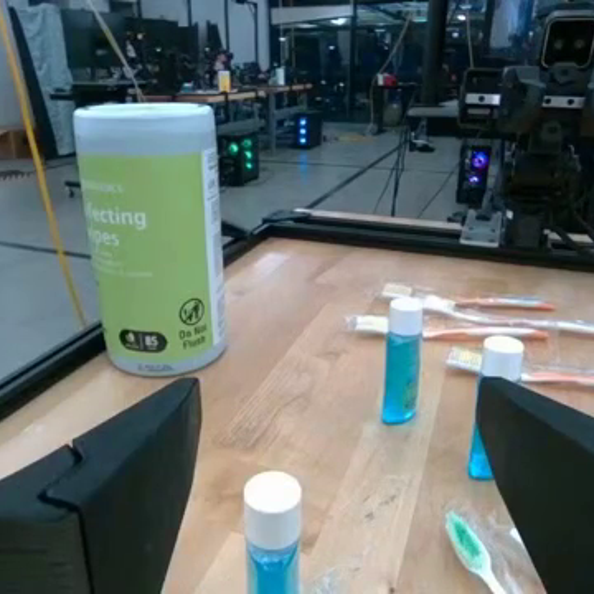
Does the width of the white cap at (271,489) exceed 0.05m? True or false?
False.
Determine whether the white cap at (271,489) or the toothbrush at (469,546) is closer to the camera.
The white cap.
